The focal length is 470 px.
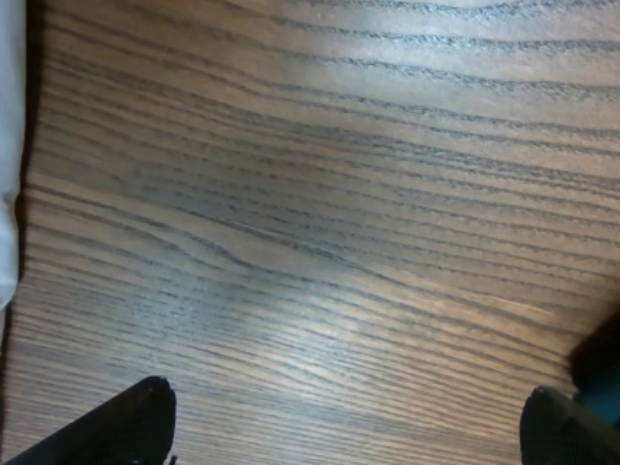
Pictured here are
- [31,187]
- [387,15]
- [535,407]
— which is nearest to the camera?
[535,407]

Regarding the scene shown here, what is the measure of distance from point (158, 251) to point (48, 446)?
0.111 meters

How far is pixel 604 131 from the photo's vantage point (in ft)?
0.512

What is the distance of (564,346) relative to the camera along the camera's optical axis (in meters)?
0.195

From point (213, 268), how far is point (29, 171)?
0.219 ft

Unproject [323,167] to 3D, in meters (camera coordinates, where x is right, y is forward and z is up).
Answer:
(0.005, 0.161, 0.022)

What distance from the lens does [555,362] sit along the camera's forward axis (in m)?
0.199

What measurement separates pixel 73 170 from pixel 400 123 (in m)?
0.109

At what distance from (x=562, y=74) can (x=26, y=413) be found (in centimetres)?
24.4

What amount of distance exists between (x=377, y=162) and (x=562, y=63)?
6.9cm

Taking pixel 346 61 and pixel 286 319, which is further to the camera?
pixel 286 319

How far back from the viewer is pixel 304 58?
0.147m

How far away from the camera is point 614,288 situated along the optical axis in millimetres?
183

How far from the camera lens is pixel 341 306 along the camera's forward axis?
185 millimetres

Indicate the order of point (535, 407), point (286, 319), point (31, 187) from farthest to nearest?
point (286, 319), point (31, 187), point (535, 407)

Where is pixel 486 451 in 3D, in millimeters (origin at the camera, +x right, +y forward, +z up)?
(86, 221, -107)

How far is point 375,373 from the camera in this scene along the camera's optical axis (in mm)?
199

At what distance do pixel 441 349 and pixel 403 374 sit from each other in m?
0.020

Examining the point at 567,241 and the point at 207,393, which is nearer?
the point at 567,241

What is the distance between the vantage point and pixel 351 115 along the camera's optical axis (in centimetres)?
15.4

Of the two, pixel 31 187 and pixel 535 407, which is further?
pixel 31 187

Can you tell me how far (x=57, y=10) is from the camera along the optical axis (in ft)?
0.464

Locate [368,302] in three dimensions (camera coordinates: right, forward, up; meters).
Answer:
(0.023, 0.184, -0.027)
